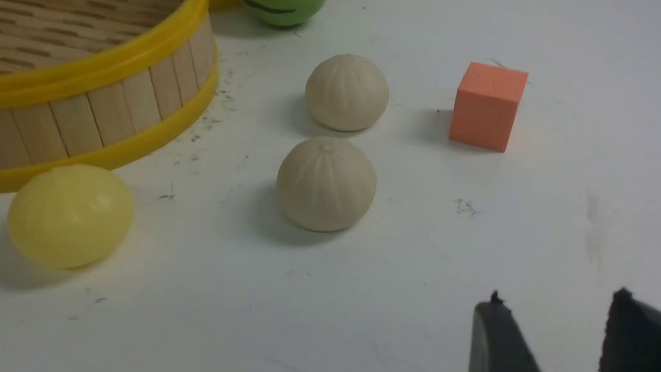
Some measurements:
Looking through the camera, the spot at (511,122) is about 12.9 inches away.
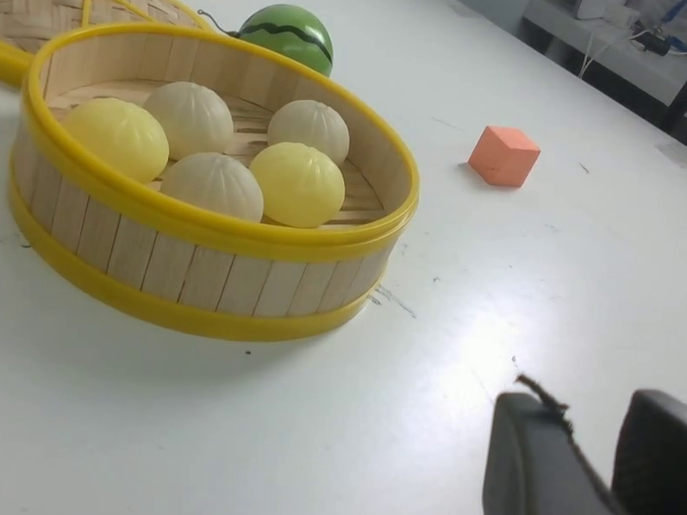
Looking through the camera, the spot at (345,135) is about 18.9 inches away.
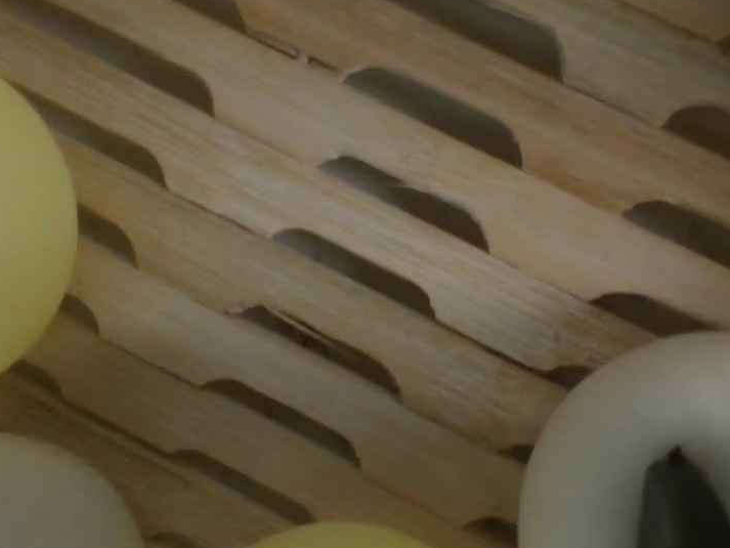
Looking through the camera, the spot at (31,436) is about 6.1 inches away.
